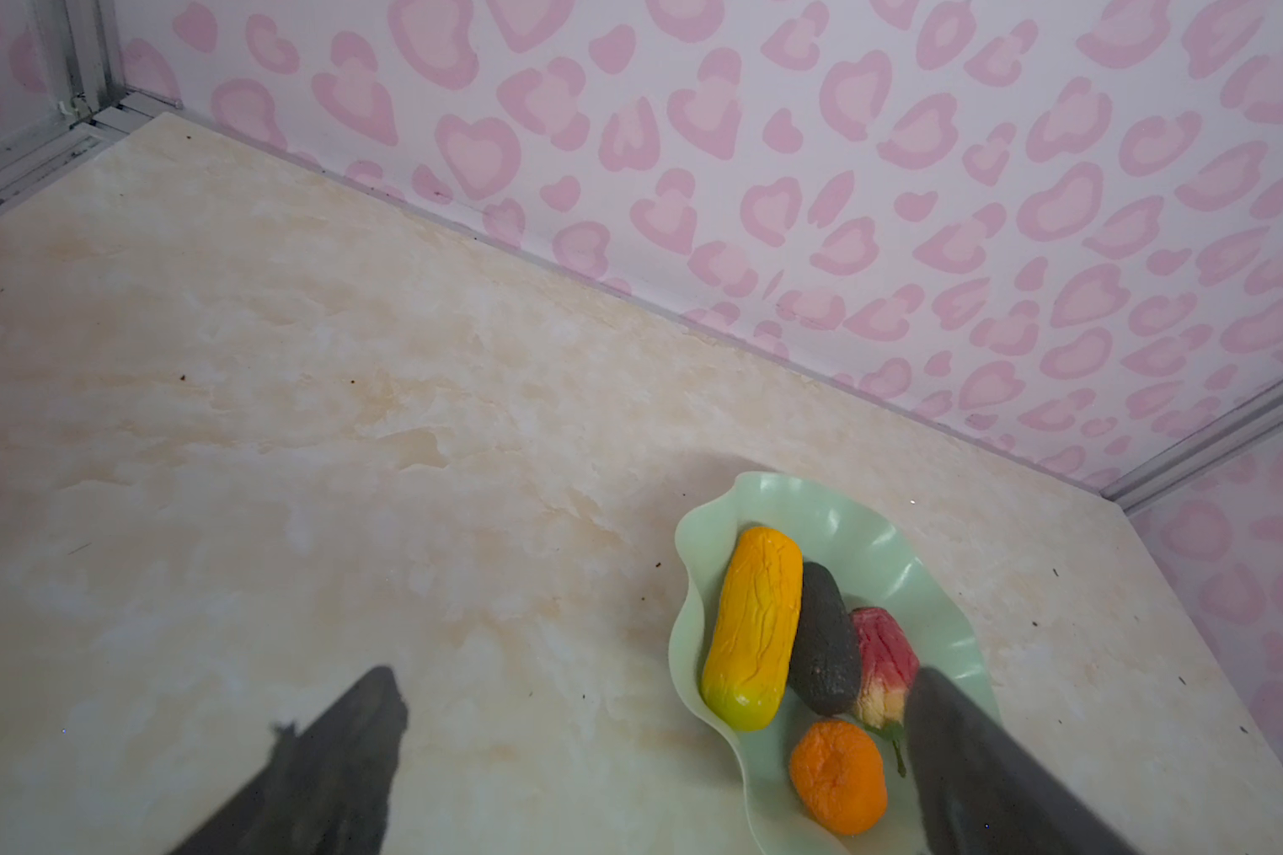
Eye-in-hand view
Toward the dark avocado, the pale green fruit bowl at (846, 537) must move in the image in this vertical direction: down.
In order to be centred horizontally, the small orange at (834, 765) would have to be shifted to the left.
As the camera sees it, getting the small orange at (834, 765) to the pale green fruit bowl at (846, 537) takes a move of 4.2 centimeters to the right, 8.9 centimeters up and 10.4 centimeters forward.
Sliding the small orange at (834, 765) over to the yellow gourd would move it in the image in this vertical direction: up.
